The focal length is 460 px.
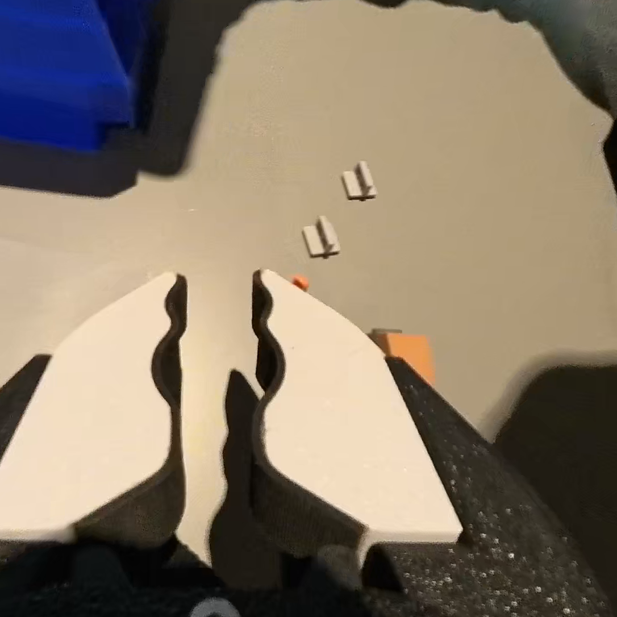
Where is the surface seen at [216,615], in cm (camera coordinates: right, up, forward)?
(-1.1, -3.4, 5.0)

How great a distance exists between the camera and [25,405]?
7.3cm

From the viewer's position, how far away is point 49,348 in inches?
6.82

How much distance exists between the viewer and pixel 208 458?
18.1 cm

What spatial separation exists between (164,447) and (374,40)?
1.048 feet

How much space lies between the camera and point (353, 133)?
0.277m

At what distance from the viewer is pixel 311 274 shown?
23.1cm

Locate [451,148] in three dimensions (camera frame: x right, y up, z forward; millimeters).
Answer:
(80, 94, 294)

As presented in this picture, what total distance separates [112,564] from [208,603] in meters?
0.014

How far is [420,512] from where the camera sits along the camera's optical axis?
6.9 cm

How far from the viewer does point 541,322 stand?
26.2 cm

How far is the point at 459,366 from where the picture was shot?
0.237 metres

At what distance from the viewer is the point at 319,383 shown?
8.9cm

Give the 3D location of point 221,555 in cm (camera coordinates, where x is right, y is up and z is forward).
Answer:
(-3.5, -9.4, 17.0)
